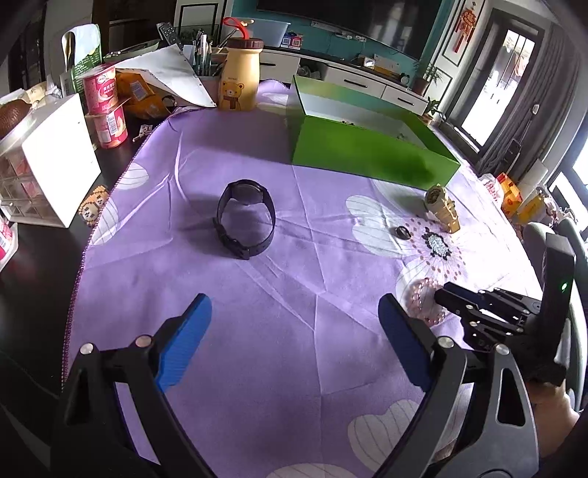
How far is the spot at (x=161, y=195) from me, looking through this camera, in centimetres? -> 20.7 cm
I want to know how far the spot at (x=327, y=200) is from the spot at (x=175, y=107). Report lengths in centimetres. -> 31.5 cm
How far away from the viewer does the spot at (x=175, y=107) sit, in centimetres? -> 31.5 cm
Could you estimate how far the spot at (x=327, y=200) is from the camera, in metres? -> 0.259 m
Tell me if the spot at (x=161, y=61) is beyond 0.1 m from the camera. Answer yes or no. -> yes
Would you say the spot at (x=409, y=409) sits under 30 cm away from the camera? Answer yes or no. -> yes
